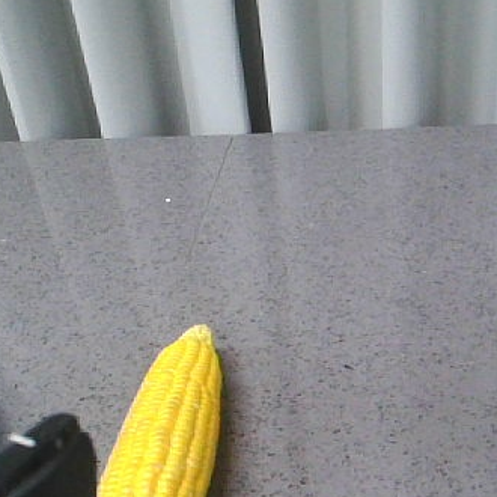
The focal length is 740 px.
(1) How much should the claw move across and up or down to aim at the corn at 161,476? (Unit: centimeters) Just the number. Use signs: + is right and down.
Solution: [-7.4, 12.9]
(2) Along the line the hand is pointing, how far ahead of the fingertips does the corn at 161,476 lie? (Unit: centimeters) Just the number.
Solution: 16.8
